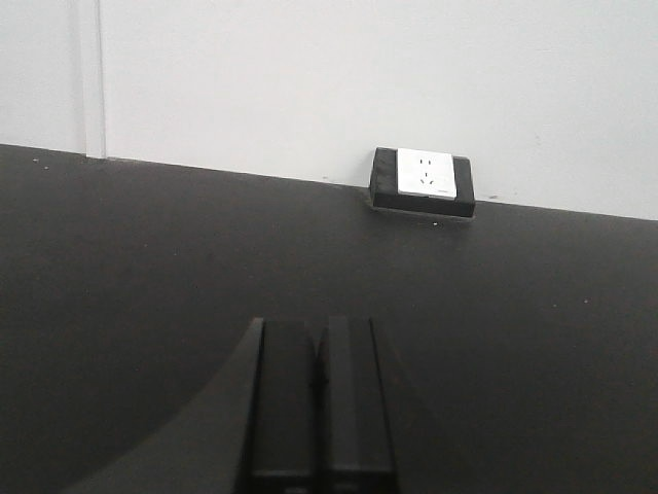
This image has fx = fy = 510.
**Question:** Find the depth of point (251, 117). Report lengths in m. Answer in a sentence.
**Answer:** I'd say 0.789 meters.

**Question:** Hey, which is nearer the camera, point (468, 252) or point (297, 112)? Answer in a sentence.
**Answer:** Point (468, 252) is closer.

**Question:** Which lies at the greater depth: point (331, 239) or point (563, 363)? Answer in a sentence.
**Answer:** Point (331, 239) lies farther out.

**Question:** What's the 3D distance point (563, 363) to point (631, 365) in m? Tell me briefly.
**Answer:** Roughly 0.064 meters in a straight line.

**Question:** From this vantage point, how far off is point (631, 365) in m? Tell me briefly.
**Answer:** Depth: 0.448 meters.

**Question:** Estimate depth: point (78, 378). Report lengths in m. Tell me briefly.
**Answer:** Close to 0.355 meters.

